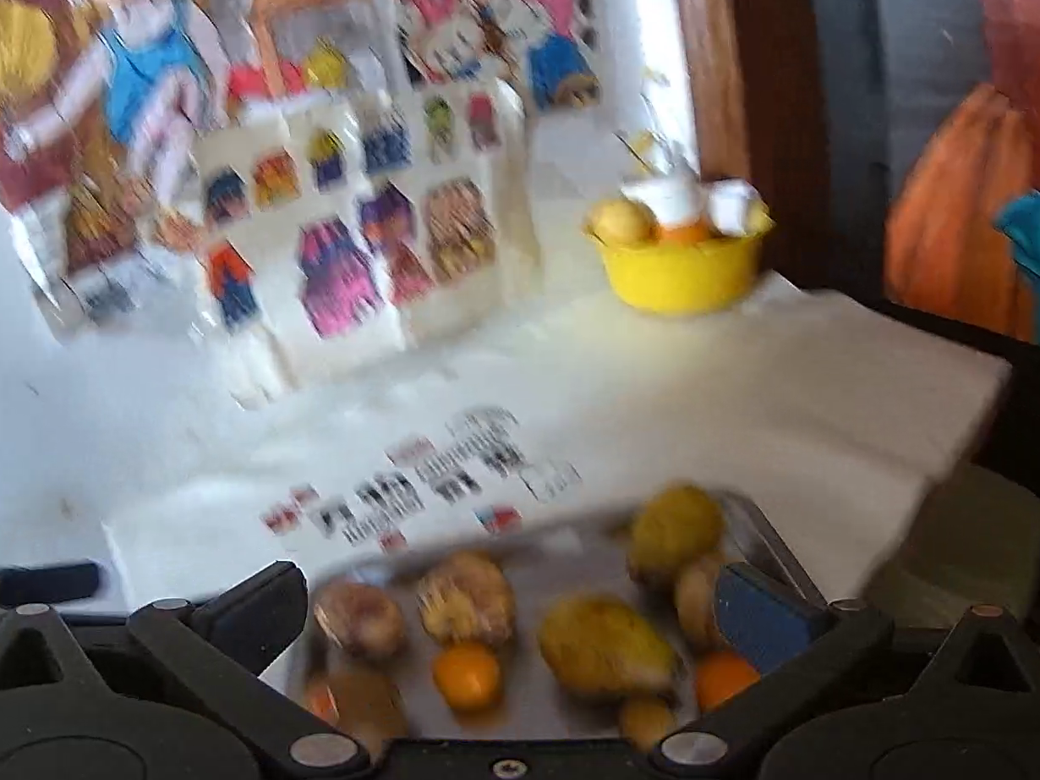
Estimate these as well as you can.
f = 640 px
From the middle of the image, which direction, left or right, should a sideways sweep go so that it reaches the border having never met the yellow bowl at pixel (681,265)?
left
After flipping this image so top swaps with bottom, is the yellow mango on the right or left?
right
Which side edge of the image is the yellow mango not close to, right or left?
left
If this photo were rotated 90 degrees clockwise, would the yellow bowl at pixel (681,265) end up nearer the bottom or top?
bottom
